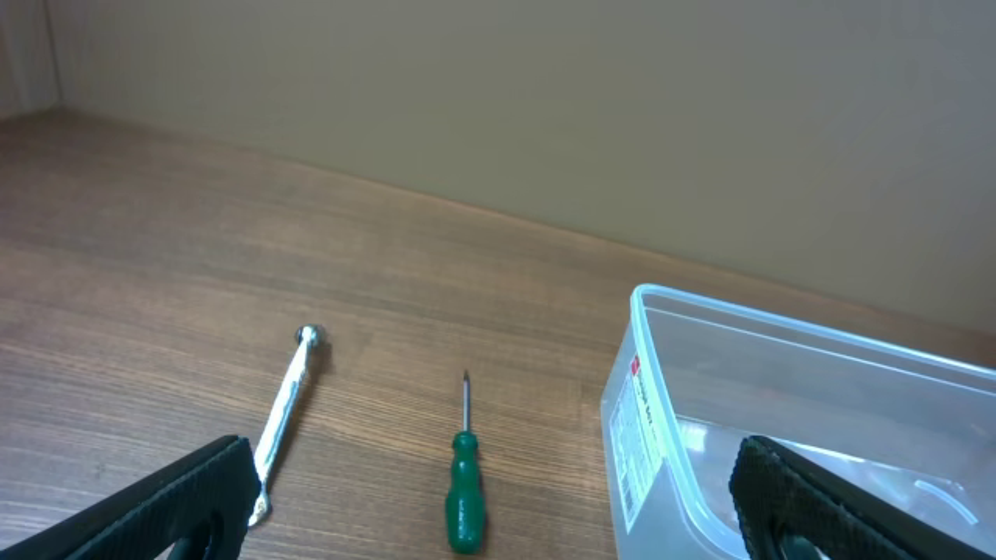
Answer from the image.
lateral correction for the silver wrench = left
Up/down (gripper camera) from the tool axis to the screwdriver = down
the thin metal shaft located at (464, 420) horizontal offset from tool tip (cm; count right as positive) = -2.3
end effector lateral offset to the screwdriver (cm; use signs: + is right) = -1.8
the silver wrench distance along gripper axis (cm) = 21.4
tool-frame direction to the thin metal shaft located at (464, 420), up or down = down
